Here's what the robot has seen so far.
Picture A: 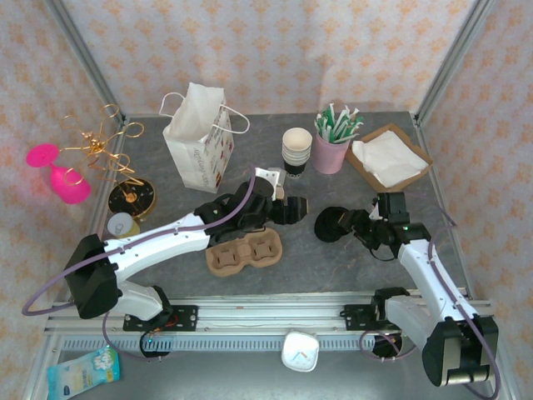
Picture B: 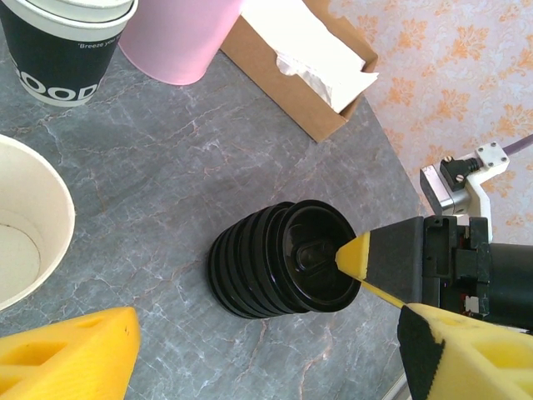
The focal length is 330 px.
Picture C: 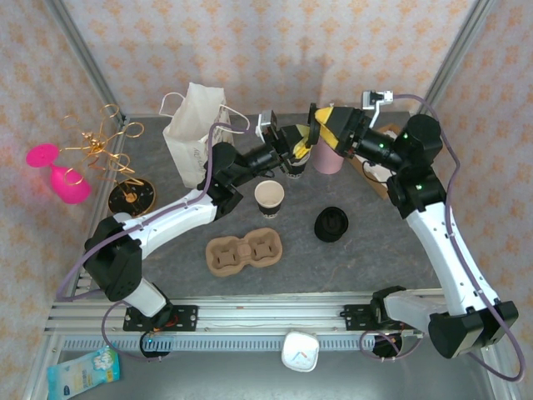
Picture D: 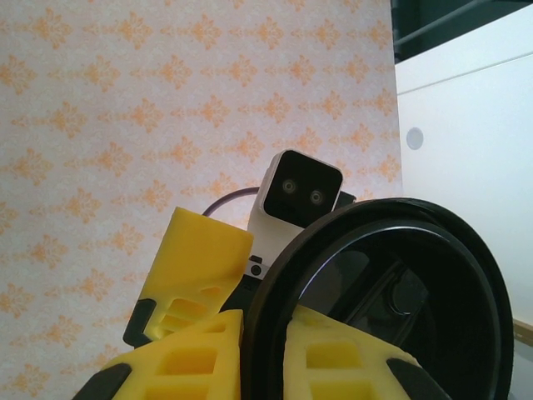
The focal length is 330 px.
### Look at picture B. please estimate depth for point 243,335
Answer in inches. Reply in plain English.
Close to 11.9 inches.

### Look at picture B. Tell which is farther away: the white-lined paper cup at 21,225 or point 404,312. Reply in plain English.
I think the white-lined paper cup at 21,225.

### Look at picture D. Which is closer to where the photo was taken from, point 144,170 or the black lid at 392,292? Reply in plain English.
It looks like the black lid at 392,292 is nearer.

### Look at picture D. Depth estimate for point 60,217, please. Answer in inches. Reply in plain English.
It's 21.3 inches away.

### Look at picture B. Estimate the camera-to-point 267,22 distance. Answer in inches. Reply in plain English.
Roughly 18.0 inches.

